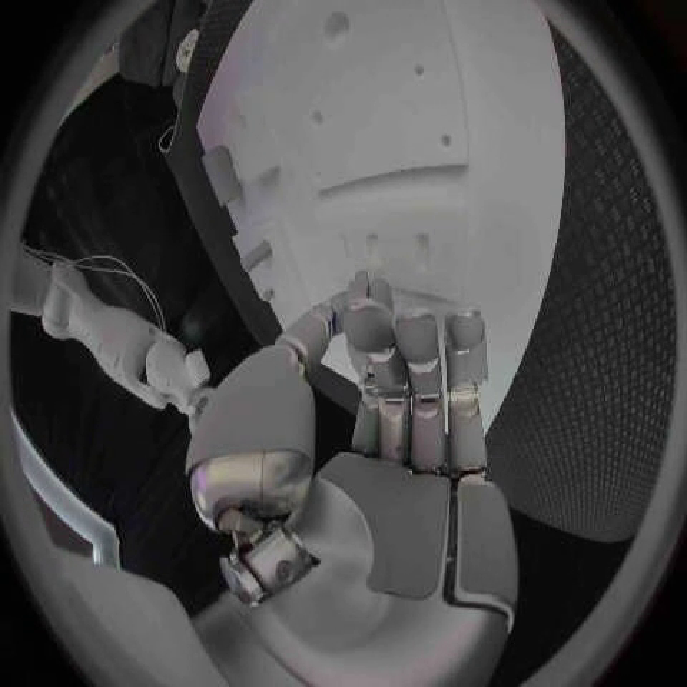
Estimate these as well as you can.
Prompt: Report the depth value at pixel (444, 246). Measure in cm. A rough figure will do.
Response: 10 cm

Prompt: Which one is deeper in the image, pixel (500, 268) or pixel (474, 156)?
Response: pixel (500, 268)

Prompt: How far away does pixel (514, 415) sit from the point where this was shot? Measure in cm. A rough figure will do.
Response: 14 cm

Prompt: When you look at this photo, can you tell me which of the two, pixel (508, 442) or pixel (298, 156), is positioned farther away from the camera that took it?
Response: pixel (508, 442)

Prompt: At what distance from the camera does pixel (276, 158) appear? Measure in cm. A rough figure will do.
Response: 14 cm

